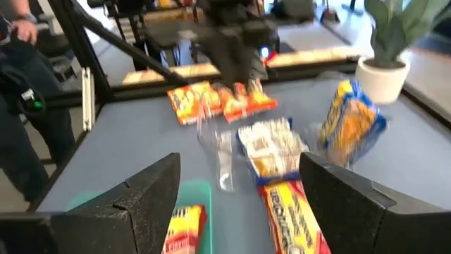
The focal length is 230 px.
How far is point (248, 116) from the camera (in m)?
0.506
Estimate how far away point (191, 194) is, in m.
0.307
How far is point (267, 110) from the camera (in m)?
0.520
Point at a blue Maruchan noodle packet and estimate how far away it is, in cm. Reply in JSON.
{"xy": [354, 125], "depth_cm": 31.1}
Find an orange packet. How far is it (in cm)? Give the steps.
Pixel: (185, 95)
Edge pixels: (173, 109), (218, 94)
Apparent size = √((218 - 173)² + (109 - 94)²) = 47 px
Real size ≈ 10.5 cm
Distance = focal length · real size / apparent size = 230 · 10.5 / 47 = 51.4 cm
